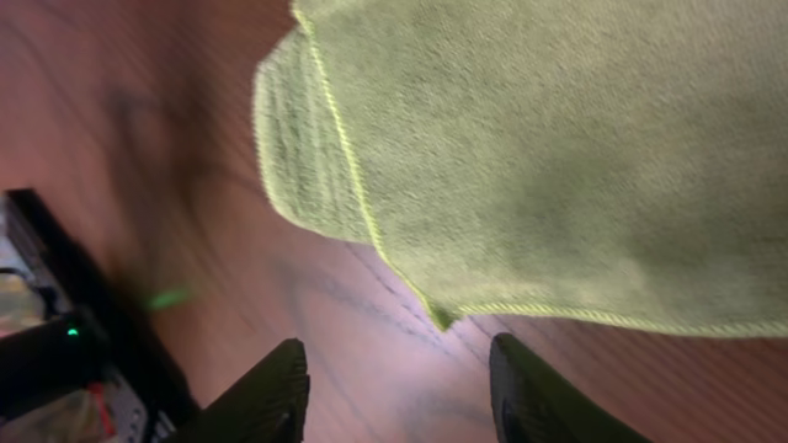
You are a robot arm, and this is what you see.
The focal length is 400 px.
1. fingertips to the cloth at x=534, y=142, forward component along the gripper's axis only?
5.9 cm
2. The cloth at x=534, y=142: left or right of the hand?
Right
